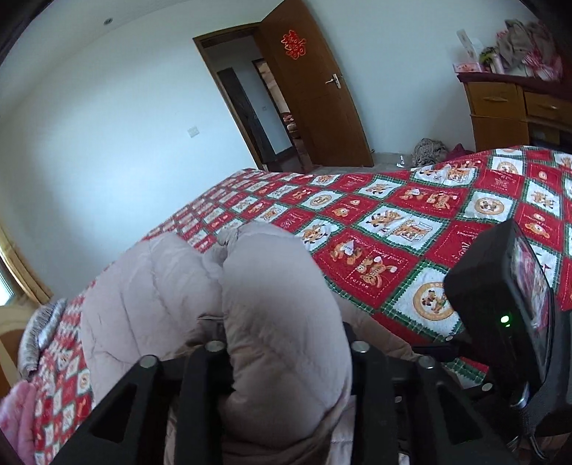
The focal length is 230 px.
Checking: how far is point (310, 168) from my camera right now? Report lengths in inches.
About 118.7 inches from the camera.
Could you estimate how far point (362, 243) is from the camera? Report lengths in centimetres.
Roughly 32.9 centimetres from the viewpoint.
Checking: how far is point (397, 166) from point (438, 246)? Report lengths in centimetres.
Approximately 178.8 centimetres.
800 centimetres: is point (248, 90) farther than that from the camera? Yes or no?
no
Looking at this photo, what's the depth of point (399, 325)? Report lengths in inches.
Depth: 7.9 inches.
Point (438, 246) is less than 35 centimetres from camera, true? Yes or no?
yes
